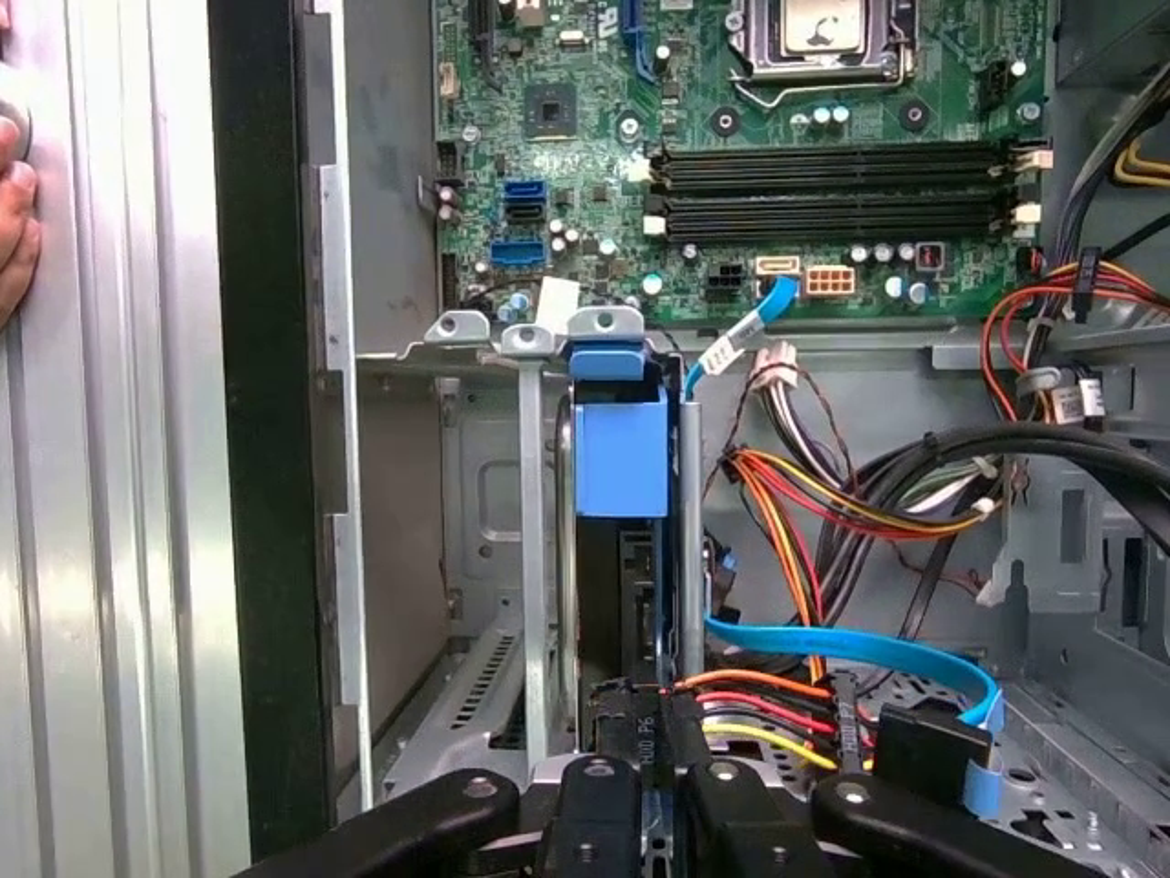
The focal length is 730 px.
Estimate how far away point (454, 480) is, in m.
0.33
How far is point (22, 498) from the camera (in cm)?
34.5
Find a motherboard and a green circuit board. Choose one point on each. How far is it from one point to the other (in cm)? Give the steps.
Motherboard: at (664, 154), depth ≈ 28.3 cm
Green circuit board: at (574, 147), depth ≈ 30.0 cm
Gap in the image plane ≈ 3.7 cm
Depth gap = 30.0 − 28.3 = 1.7 cm
Distance = √(gap in the image plane² + depth gap²) = √(3.7² + 1.7²) = 4.1 cm
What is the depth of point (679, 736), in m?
0.13
